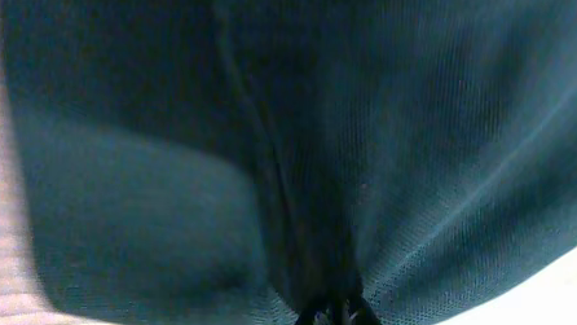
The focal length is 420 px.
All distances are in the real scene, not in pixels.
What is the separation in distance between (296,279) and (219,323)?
3.5 cm

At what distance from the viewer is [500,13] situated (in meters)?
0.109

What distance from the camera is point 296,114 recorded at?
12.0cm

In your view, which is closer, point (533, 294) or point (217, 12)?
point (217, 12)

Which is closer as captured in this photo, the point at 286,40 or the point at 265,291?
the point at 286,40

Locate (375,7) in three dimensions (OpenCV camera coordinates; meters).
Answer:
(0.023, -0.041, 0.109)

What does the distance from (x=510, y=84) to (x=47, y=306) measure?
16.0cm

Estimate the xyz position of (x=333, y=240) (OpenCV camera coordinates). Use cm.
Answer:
(1.4, 2.4, 13.1)

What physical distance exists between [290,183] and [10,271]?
0.090m

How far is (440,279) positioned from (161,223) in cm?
9.5

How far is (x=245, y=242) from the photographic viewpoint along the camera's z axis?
13.4 centimetres

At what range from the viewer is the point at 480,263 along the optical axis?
5.51 inches

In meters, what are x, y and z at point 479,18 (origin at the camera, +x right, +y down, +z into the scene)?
(0.052, -0.039, 0.110)

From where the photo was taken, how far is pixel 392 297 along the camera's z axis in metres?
0.144

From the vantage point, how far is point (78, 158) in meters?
0.123

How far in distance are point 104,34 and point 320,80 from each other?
0.181 ft

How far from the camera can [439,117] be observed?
4.74 inches

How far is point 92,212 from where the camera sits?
0.130 metres

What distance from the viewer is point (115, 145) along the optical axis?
0.397 ft
